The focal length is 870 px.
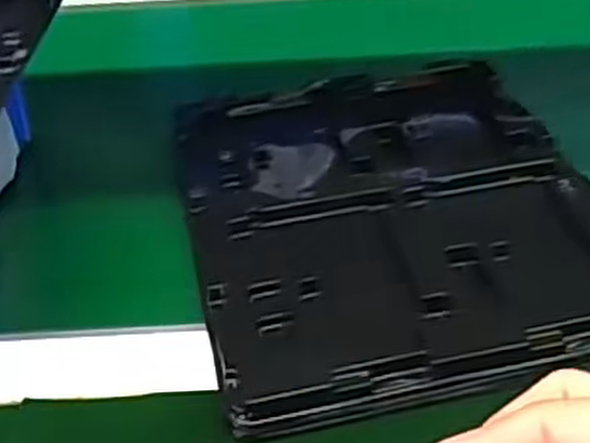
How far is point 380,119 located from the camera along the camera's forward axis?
0.554m

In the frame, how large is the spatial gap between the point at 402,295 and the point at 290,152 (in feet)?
0.503

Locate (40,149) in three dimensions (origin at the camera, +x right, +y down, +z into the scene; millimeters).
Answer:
(-168, -47, 587)

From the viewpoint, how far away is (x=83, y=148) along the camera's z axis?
592 mm

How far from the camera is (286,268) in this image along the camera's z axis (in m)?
0.449

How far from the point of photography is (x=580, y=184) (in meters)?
0.477

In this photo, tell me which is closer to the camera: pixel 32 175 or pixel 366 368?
pixel 366 368

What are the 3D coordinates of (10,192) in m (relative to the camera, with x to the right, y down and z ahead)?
(-0.184, -0.018, 0.574)

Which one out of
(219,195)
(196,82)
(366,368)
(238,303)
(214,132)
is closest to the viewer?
(366,368)

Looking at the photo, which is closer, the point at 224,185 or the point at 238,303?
the point at 238,303

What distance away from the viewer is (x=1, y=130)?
0.549m

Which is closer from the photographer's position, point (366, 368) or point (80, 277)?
point (366, 368)

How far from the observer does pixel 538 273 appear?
42.1 centimetres

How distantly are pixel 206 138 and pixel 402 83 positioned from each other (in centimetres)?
14.1

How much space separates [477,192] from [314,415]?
0.173 m

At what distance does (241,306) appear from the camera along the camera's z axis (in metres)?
0.420

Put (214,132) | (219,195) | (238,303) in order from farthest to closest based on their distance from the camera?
(214,132) > (219,195) > (238,303)

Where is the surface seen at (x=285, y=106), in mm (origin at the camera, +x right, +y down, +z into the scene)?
(-6, -76, 584)

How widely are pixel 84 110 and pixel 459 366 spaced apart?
1.114 feet

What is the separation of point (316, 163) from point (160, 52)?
0.690 ft

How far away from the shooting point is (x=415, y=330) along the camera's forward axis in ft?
1.297

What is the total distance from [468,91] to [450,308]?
215mm

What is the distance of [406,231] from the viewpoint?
1.492 ft
